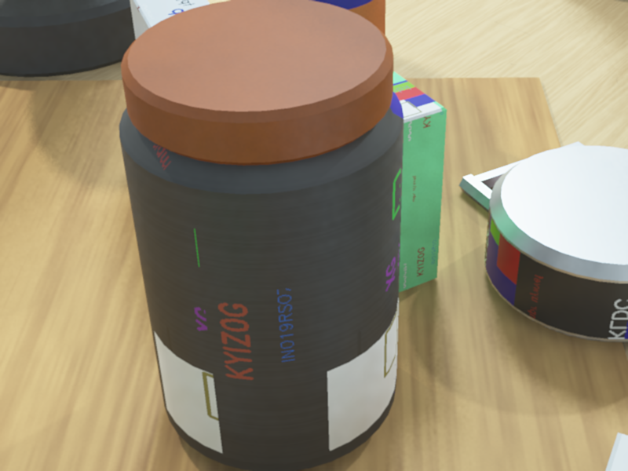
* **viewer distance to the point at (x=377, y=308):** 28.2 cm.
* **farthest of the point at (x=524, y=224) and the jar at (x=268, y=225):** The point at (x=524, y=224).
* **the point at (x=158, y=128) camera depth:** 24.3 cm.
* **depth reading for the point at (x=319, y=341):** 27.2 cm.
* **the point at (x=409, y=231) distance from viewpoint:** 36.1 cm.
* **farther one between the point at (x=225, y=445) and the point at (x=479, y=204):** The point at (x=479, y=204).
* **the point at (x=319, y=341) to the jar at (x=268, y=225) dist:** 4.3 cm.
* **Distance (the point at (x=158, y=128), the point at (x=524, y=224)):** 15.8 cm.
